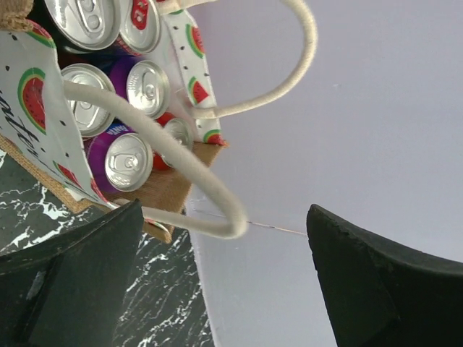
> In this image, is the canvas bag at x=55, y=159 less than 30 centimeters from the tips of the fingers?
yep
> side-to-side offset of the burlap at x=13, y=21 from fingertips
left 10.0 centimeters
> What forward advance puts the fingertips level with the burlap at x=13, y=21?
6.0 centimeters
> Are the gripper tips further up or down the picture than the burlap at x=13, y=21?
down
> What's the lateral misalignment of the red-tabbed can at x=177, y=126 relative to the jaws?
left 5.2 centimeters
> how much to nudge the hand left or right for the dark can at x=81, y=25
left 8.6 centimeters
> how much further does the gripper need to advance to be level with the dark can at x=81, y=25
9.4 centimeters
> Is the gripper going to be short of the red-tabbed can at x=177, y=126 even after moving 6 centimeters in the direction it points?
yep
